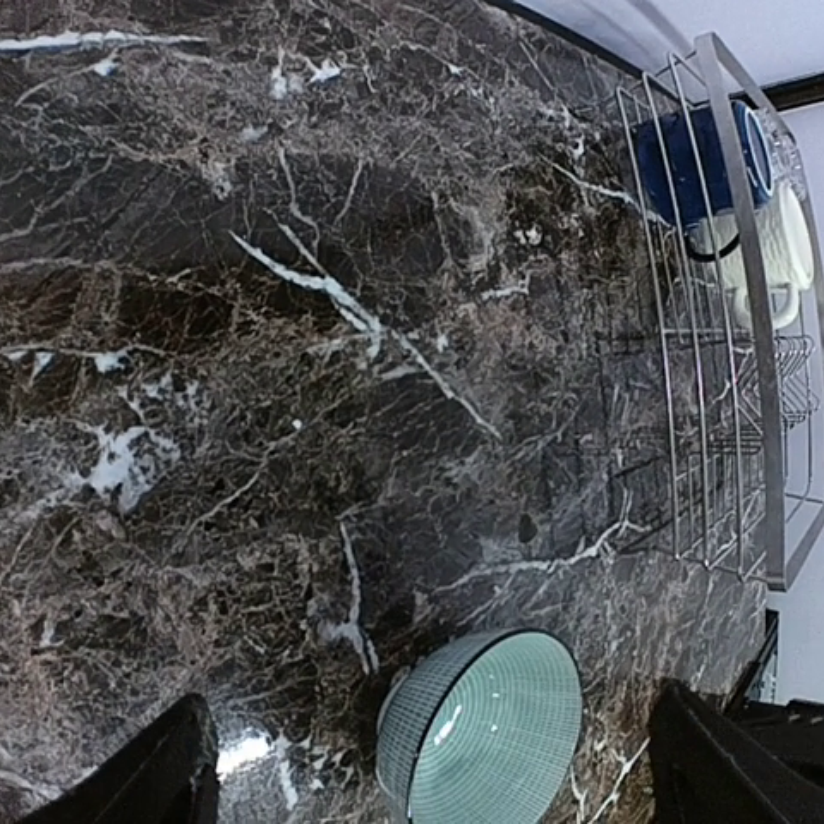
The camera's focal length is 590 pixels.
direction to move the dark navy mug to reach the pale greenish bowl at (479, 730), left or right: left
Toward the dark navy mug, the pale greenish bowl at (479, 730) must move in the image in this vertical direction: up.
